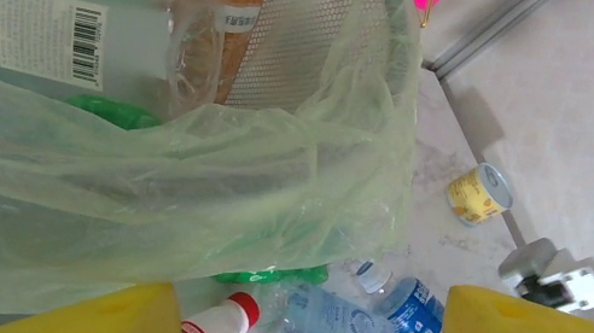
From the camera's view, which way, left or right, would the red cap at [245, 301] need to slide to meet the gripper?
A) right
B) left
A
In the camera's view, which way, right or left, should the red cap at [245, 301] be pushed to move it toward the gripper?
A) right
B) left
A
